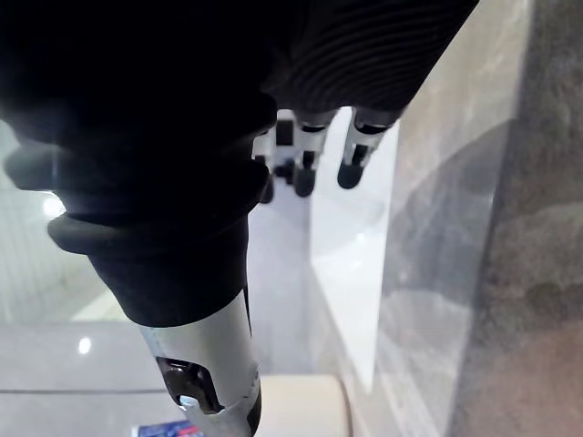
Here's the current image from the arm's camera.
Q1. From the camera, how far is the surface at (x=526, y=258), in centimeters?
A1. Roughly 9.6 centimeters from the viewpoint.

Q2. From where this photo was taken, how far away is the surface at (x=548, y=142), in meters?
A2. It's 0.086 meters away.

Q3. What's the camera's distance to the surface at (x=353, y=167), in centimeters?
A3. I'd say 14.4 centimeters.

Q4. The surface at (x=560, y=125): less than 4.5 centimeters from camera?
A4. No

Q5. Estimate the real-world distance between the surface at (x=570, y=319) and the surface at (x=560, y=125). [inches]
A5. 2.9 inches

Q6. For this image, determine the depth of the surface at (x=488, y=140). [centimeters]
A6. Looks like 9.5 centimeters.

